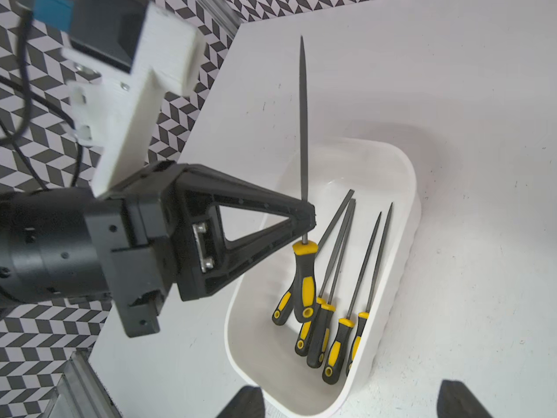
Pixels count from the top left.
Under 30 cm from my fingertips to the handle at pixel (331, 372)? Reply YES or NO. YES.
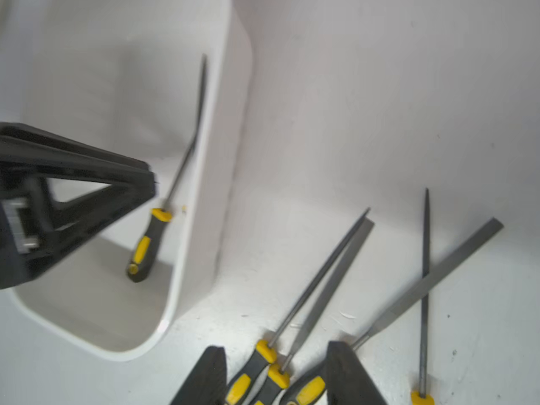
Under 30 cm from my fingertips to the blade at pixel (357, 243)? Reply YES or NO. YES.
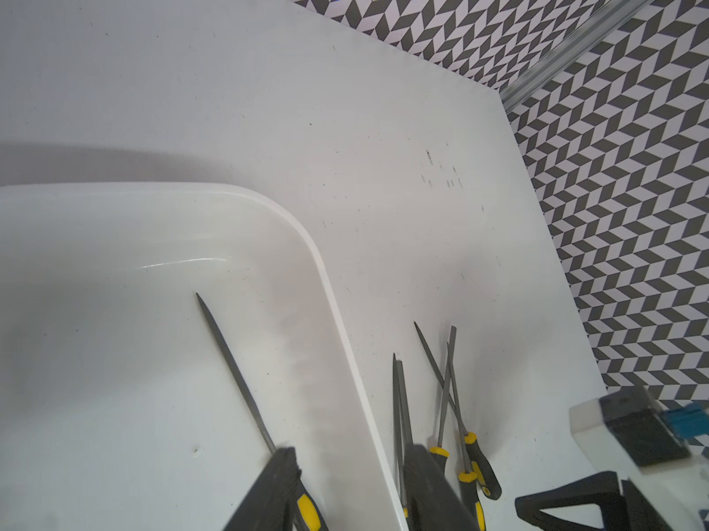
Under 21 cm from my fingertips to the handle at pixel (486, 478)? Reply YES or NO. NO.
